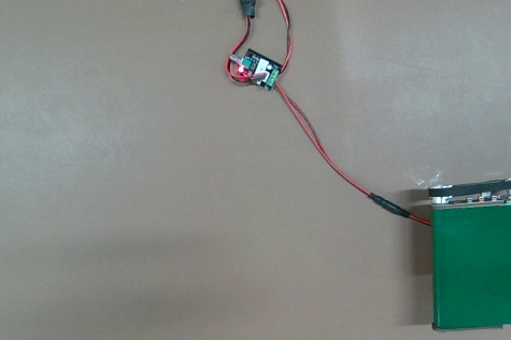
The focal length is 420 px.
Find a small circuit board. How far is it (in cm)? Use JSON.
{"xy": [255, 64], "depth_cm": 52.5}
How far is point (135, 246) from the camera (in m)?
0.577
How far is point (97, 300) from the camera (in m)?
0.591
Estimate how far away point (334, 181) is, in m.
0.554
